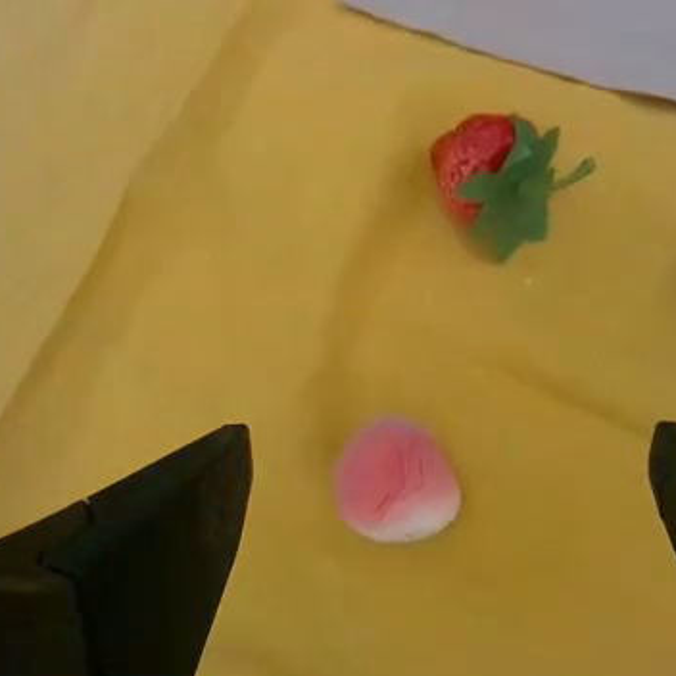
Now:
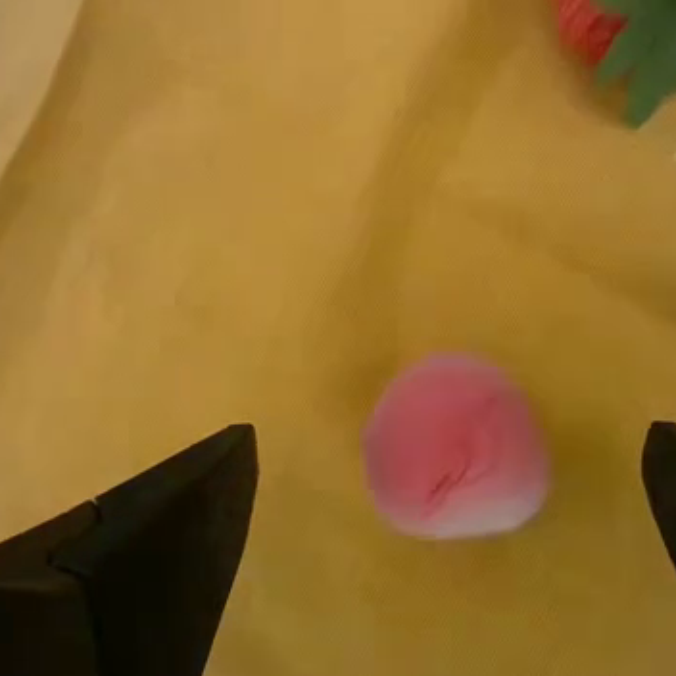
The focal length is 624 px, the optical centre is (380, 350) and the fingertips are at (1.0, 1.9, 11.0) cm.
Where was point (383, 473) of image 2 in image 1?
[346, 494]
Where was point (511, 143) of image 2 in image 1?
[421, 275]
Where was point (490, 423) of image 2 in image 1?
[415, 458]
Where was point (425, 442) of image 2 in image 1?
[373, 472]
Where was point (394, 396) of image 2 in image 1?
[352, 445]
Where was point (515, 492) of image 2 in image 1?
[437, 505]
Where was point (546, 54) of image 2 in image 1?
[439, 219]
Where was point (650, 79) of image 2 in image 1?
[507, 233]
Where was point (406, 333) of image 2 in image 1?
[360, 403]
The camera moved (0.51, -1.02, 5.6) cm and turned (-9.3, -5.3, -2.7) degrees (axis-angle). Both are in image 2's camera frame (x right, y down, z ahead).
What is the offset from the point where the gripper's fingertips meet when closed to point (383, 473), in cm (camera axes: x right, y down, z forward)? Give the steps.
Match in image 1: (346, 494)
Lens distortion: small
With the camera's turn undone = (346, 494) rotated by (9.3, 5.3, 2.7) degrees = (400, 390)
Disparity in y = 390 - 473 = -83 px
Pixels from centre = 390 - 350 = 40 px
Depth = (focal length * move down - pixels from centre * move ahead) / disparity = (624 * (-1.02) - 40 * 5.6) / (-83) = (-636.48 - 224) / (-83) = -860.48 / (-83) = 10.4 cm
Right of the camera = (x - centre x) * depth / focal length = (383 - 380) * 10.4 / 624 = 0.1 cm
Down from the camera = (y - centre y) * depth / focal length = (473 - 350) * 10.4 / 624 = 2.1 cm
Offset = (right, down, depth) - fingertips = (0.1, 2.1, 10.4) - (1.0, 1.9, 11.0) = (-0.9, 0.2, -0.6) cm
Between the fingers? yes
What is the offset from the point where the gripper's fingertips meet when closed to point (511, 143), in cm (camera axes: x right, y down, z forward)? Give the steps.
Match in image 1: (421, 275)
Lens distortion: small
With the camera's turn undone = (421, 275) rotated by (9.3, 5.3, 2.7) degrees = (488, 171)
Disparity in y = 171 - 143 = 28 px
Pixels from centre = 171 - 350 = -179 px
Depth = (focal length * move down - pixels from centre * move ahead) / disparity = (624 * (-1.02) - (-179) * 5.6) / 28 = (-636.48 - (-1002.4)) / 28 = 365.92 / 28 = 13.1 cm
Right of the camera = (x - centre x) * depth / focal length = (511 - 380) * 13.1 / 624 = 2.8 cm
Down from the camera = (y - centre y) * depth / focal length = (143 - 350) * 13.1 / 624 = -4.3 cm
Offset = (right, down, depth) - fingertips = (2.8, -4.3, 13.1) - (1.0, 1.9, 11.0) = (1.8, -6.2, 2.1) cm
Between the fingers? no
